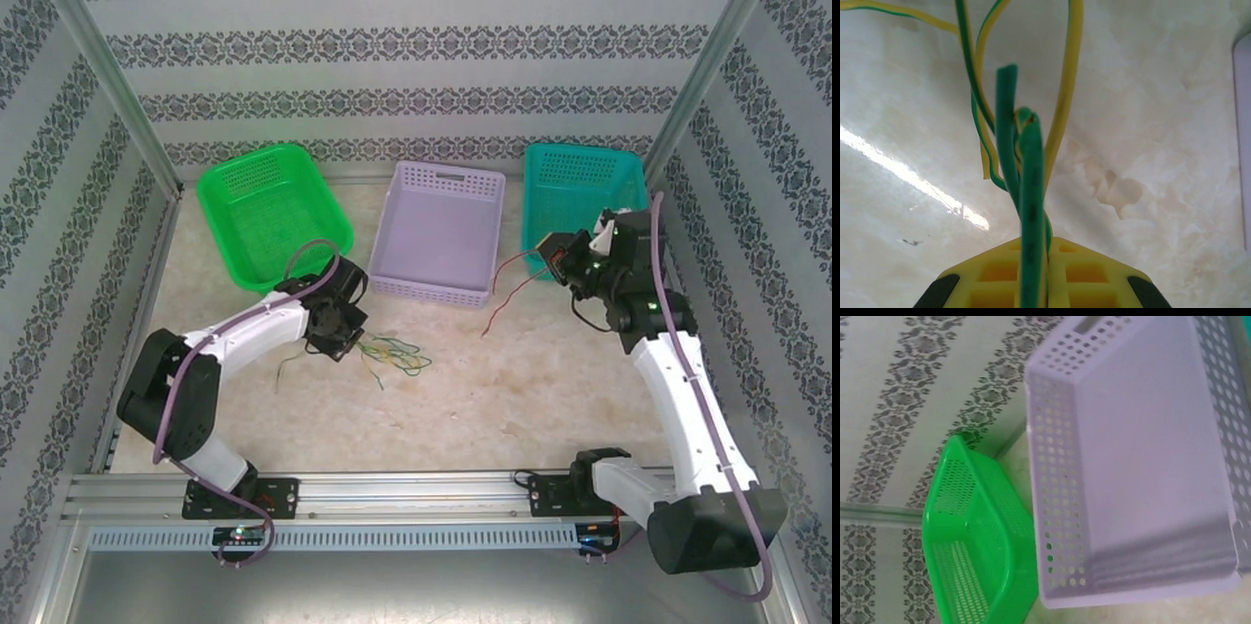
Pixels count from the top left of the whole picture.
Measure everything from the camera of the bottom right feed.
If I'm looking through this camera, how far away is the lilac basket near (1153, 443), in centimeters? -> 43.7
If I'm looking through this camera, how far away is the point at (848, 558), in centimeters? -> 84.7
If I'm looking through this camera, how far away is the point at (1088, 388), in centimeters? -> 55.3
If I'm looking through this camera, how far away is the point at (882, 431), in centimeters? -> 70.3
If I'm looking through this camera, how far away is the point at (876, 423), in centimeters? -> 68.3
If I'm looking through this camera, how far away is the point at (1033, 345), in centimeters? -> 59.8
